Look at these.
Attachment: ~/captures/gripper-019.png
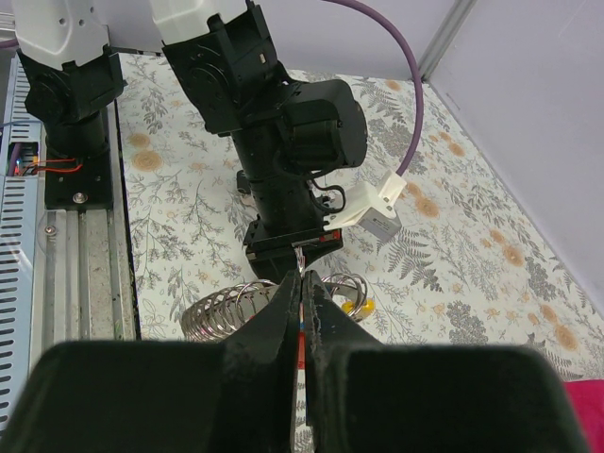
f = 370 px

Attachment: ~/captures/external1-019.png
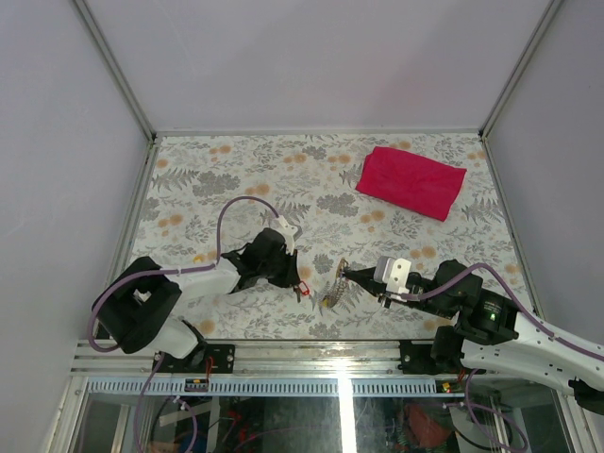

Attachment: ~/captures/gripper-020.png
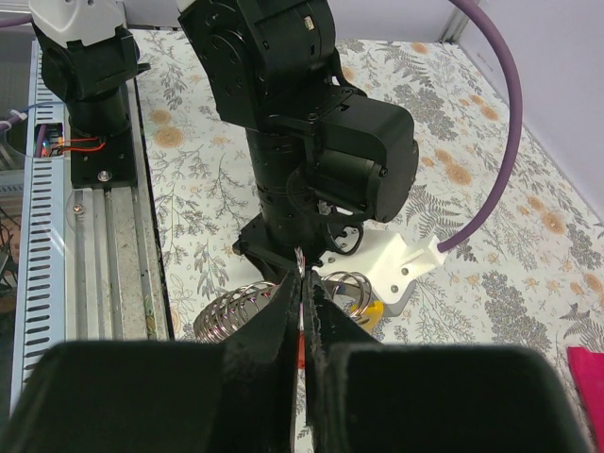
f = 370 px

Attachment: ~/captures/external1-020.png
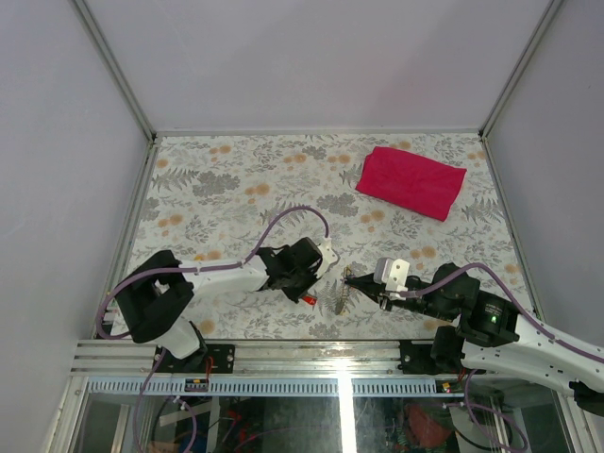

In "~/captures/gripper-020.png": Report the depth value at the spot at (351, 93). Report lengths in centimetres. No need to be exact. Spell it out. Twenty-three centimetres
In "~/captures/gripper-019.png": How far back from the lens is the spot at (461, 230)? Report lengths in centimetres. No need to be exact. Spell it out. Sixty-three centimetres
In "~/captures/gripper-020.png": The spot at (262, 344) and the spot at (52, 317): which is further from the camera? The spot at (52, 317)
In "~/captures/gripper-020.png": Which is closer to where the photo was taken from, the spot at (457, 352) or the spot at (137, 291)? The spot at (457, 352)
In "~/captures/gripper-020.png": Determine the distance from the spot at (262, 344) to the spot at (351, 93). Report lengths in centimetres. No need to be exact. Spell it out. Nineteen centimetres
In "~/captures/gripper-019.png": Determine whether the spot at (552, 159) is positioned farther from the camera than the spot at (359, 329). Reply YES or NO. YES
